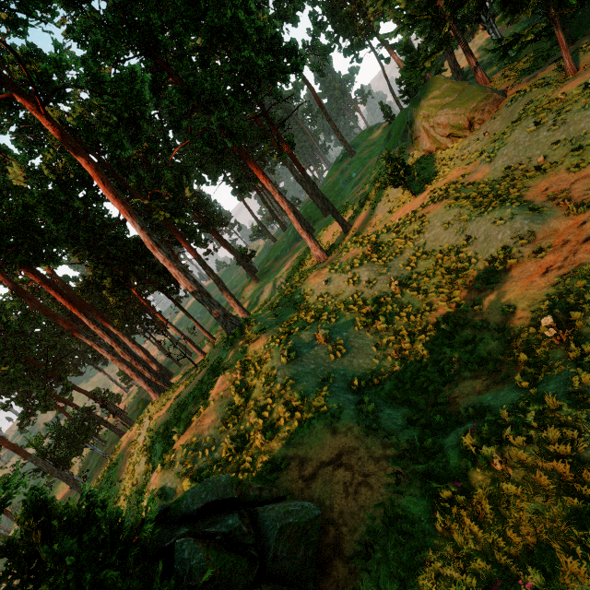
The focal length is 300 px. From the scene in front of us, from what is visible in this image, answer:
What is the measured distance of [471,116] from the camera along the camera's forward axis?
1773cm

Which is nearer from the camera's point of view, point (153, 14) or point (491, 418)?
point (491, 418)

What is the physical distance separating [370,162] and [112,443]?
6579 centimetres

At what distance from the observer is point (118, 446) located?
30297 millimetres

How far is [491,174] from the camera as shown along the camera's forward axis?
46.5 feet

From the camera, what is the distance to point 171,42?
1825cm

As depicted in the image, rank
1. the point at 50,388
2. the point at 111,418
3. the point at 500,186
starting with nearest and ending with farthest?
the point at 500,186 → the point at 50,388 → the point at 111,418

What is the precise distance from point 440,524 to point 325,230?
95.1 ft

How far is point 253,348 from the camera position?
13688 millimetres

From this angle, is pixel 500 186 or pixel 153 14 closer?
pixel 500 186

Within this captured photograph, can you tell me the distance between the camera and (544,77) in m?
15.9

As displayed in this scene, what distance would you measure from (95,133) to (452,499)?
774 inches

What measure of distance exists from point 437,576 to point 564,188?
1312cm

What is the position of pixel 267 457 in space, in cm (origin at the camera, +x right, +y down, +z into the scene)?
(-85, 506, 918)

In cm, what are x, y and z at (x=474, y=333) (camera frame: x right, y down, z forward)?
(587, 125, 966)

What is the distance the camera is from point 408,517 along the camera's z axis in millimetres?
5898

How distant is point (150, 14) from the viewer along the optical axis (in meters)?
16.2

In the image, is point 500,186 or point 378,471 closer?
point 378,471

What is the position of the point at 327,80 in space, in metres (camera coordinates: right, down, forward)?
(8.70, -56.99, 78.44)

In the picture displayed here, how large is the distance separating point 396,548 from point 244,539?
291cm

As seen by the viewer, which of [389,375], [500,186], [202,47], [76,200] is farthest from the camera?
[76,200]

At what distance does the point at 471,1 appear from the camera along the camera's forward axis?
54.7 ft

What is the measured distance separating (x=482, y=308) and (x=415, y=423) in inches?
192
